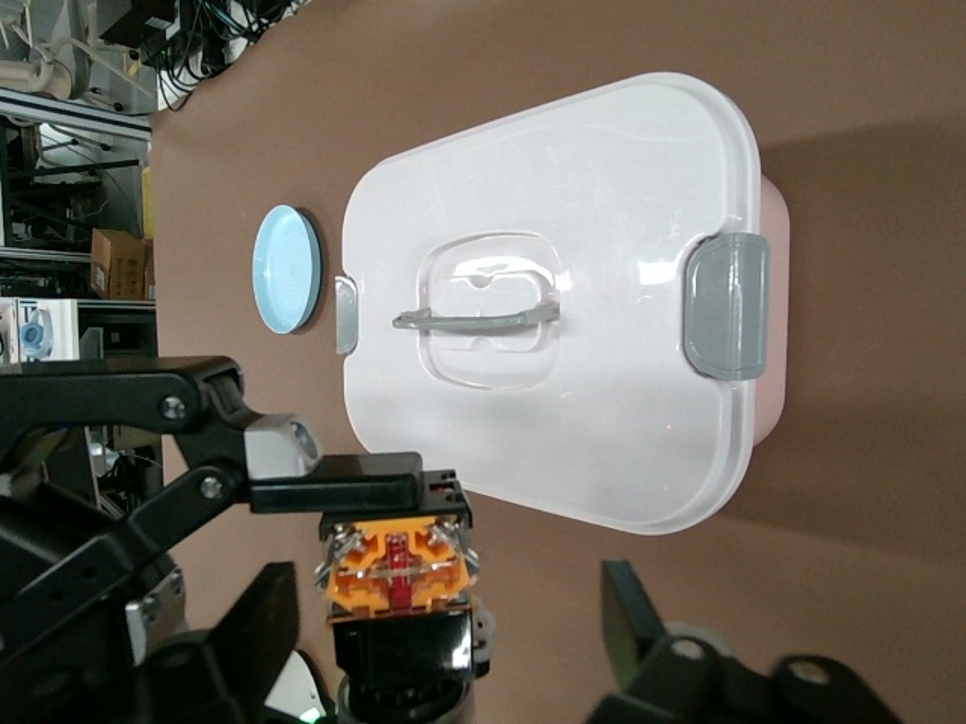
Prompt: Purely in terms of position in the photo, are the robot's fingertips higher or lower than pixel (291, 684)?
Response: In the photo, the robot's fingertips appear higher than pixel (291, 684).

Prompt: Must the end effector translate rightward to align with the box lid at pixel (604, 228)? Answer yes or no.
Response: yes

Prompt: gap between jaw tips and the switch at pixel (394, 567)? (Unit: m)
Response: Around 0.015 meters, I'd say.

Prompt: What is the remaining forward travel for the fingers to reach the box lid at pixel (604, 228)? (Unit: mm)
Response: Looks like 156 millimeters.

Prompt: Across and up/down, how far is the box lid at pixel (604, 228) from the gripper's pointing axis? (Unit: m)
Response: The gripper should go 0.074 meters right and 0.114 meters up.

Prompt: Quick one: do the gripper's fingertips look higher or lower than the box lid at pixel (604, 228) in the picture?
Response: The gripper's fingertips are lower in the picture.

